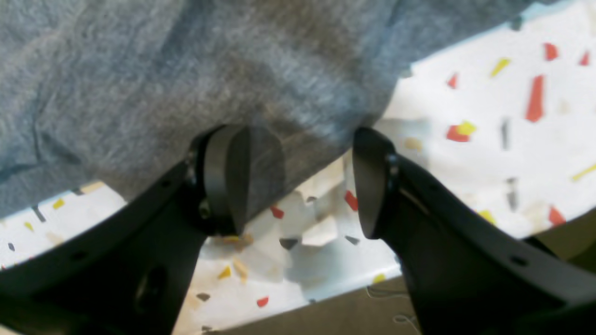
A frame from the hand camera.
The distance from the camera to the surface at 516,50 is 4.2 inches.
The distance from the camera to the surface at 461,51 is 4.3 inches.
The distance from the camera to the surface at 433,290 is 2.8 inches.
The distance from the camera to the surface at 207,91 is 4.7 inches.
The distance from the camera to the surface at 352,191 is 5.1 inches.
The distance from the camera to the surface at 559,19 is 4.1 inches.
